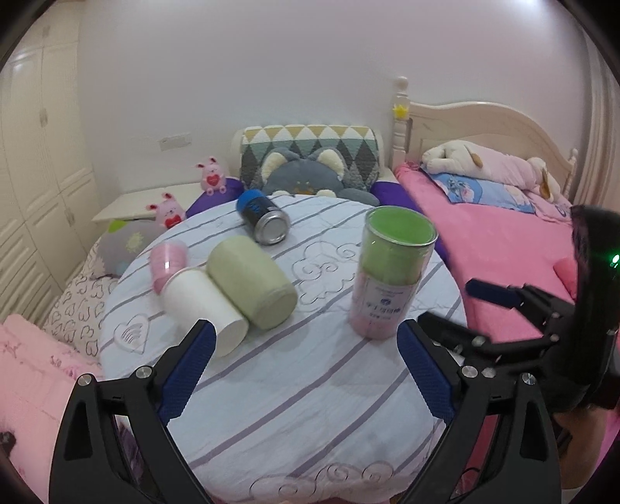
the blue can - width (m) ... 0.058
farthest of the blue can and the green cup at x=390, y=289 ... blue can
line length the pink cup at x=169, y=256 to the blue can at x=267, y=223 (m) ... 0.159
